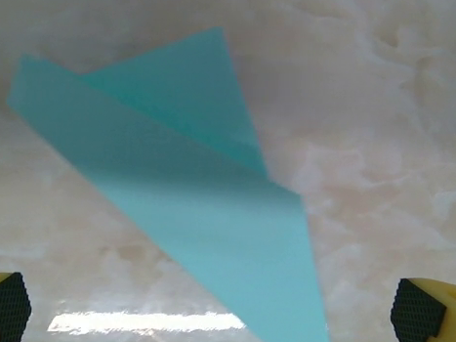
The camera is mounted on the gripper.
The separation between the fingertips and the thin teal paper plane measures 79 millimetres.
